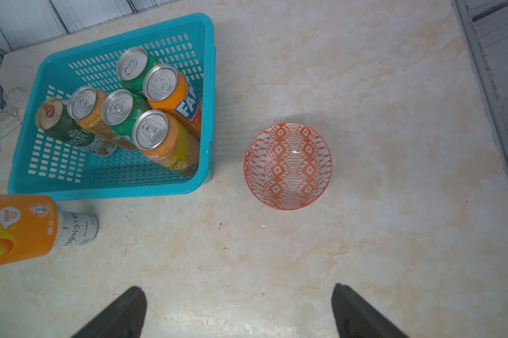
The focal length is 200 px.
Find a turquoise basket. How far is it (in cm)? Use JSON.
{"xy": [54, 170], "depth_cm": 36.3}
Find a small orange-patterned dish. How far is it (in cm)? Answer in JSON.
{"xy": [287, 162], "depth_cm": 30.7}
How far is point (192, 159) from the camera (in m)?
0.307
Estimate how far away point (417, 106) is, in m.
0.290
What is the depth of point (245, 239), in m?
0.311
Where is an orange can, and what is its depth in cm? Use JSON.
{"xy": [170, 93], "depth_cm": 26.2}
